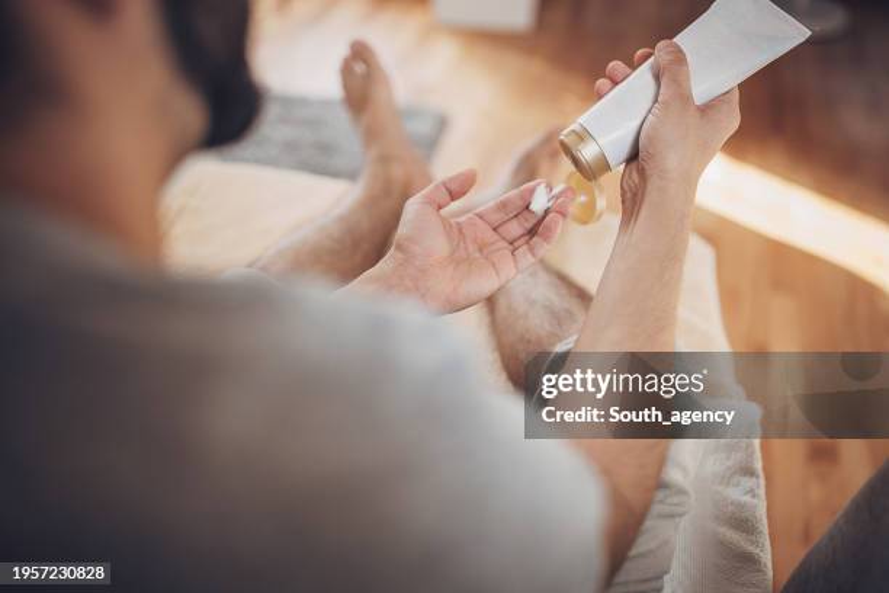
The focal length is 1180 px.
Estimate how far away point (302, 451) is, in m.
0.61
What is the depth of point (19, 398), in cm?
60.1
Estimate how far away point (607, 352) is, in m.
0.90
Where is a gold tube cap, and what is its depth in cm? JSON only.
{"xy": [584, 151], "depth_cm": 89.2}
